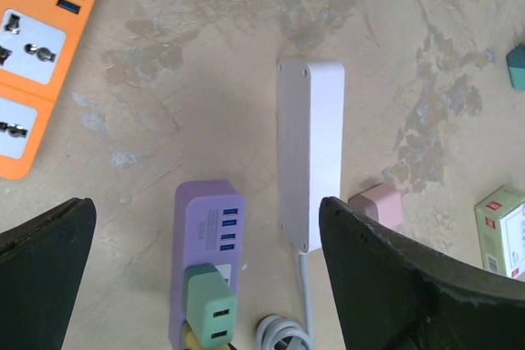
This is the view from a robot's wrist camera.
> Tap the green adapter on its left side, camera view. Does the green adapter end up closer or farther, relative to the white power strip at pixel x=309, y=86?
closer
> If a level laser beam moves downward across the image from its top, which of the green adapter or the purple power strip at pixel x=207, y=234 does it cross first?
the purple power strip
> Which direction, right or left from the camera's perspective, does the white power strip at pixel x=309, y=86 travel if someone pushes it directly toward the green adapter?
left
